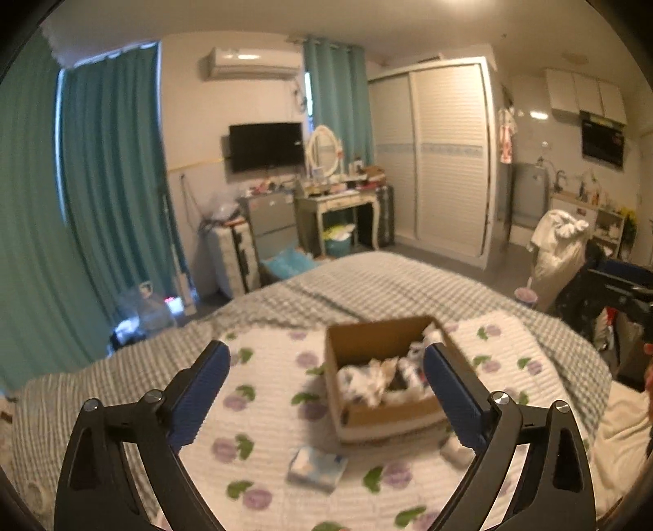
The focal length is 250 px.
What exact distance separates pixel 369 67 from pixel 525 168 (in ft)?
7.743

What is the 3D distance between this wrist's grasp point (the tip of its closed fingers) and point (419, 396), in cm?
31.3

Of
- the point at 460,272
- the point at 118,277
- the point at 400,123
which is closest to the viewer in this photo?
the point at 118,277

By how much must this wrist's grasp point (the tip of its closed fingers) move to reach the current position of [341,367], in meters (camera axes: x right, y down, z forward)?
(0.035, 0.147, 0.344)

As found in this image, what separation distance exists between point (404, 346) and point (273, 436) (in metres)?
0.305

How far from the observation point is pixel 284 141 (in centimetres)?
208.7

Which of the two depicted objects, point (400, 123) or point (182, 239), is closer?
point (182, 239)

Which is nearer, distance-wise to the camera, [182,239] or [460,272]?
[182,239]

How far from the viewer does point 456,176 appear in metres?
2.057

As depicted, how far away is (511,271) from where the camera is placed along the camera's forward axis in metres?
2.043

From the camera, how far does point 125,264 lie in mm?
1621

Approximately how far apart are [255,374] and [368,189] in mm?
2270

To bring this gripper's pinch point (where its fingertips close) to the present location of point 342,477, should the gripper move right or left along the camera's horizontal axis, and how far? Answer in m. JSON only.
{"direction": "right", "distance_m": 0.028}

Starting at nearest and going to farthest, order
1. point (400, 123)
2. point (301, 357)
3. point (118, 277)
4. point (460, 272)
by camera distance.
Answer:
point (301, 357) < point (118, 277) < point (460, 272) < point (400, 123)

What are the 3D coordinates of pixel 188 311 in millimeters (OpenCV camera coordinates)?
(-1107, 297, 1848)

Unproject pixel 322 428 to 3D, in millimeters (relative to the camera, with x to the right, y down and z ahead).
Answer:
(-2, 254, 362)

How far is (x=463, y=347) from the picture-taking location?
1.620 feet

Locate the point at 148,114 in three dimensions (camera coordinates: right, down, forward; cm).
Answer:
(-142.6, -130.3, 136.6)

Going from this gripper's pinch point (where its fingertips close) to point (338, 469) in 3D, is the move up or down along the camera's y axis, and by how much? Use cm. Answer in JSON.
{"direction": "down", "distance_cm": 24.2}

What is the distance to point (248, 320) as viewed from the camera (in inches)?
23.19

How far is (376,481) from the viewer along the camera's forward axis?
0.270 metres

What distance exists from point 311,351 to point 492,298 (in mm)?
530

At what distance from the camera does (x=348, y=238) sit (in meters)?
2.437

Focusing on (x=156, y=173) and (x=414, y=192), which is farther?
(x=414, y=192)

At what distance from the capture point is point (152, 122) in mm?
1422

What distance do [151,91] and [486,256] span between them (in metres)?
3.376

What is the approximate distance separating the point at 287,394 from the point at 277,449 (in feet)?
0.362
